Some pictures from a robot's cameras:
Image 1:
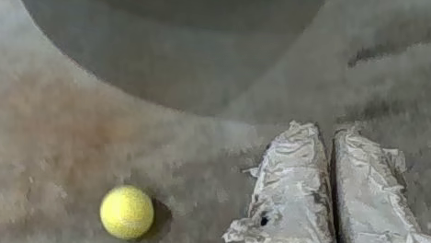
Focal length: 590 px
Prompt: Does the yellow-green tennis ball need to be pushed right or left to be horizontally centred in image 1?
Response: right

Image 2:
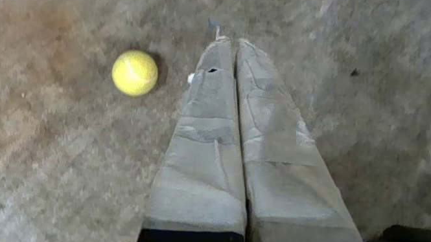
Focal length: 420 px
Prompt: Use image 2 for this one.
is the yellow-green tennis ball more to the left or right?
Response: left

